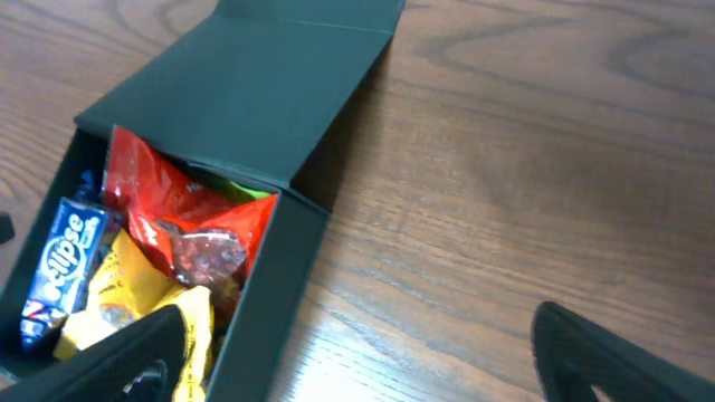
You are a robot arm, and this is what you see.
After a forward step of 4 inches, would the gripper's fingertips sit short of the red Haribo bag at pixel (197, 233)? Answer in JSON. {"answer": true}
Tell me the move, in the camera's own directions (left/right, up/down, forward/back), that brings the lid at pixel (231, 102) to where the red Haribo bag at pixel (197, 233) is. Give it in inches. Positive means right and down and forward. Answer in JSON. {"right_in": -0.4, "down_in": 3.8, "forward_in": -1.5}
